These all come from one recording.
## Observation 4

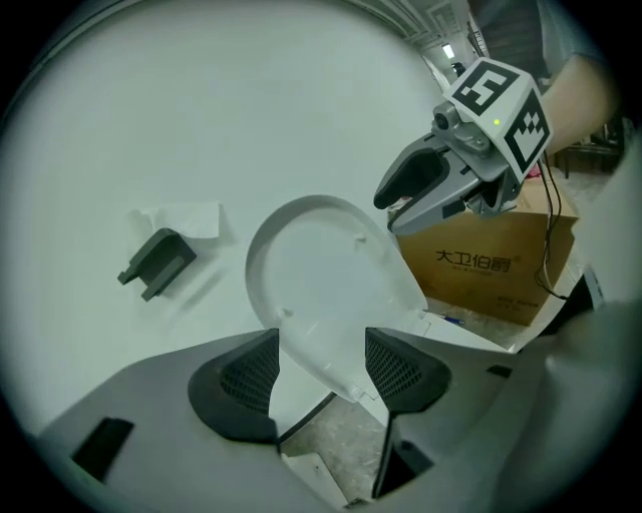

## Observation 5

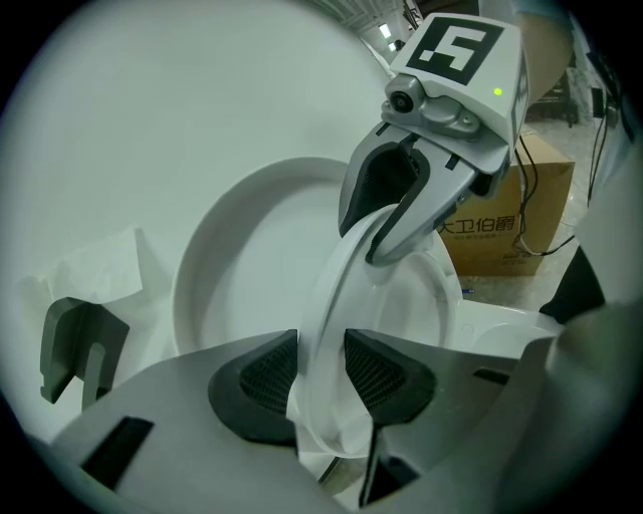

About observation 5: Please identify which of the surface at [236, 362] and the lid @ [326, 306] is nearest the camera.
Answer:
The surface at [236, 362]
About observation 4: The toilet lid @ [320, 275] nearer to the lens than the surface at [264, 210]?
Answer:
Yes
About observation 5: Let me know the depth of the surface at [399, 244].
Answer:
About 9.9 cm
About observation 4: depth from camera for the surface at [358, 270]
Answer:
About 38.5 cm
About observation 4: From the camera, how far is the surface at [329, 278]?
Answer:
About 35.7 cm
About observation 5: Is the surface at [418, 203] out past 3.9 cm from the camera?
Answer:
Yes
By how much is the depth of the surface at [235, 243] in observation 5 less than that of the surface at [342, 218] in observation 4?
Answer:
24.0 cm
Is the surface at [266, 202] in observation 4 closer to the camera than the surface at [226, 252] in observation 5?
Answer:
No
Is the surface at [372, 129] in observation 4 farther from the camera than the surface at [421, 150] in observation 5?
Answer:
Yes
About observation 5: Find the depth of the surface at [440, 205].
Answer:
About 7.8 cm
